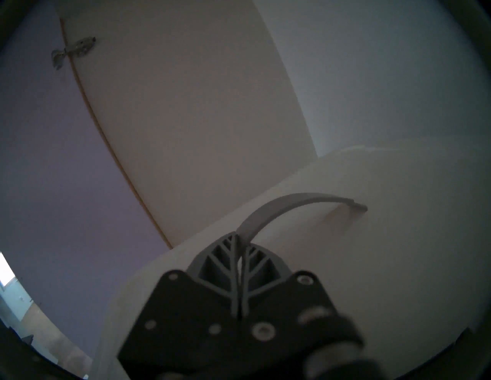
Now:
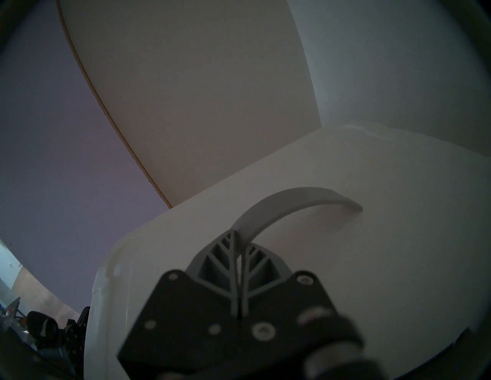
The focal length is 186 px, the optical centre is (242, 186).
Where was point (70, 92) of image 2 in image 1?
[107, 183]
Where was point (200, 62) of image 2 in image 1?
[222, 157]
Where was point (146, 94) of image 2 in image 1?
[176, 186]
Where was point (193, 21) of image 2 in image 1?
[214, 122]
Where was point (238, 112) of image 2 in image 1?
[254, 194]
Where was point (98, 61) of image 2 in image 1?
[133, 158]
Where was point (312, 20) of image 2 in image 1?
[317, 110]
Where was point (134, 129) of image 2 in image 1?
[165, 215]
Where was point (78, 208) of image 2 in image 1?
[111, 280]
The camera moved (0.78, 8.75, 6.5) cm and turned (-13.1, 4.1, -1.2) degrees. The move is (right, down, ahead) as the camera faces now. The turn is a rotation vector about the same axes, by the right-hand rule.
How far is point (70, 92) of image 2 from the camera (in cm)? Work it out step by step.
Same point in image 1: (107, 183)
Lens distortion: too large to triangulate
Estimated depth ≈ 30.3 cm
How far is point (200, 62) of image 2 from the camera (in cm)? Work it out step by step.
Same point in image 1: (222, 157)
Lens distortion: too large to triangulate
Estimated depth ≈ 38.5 cm
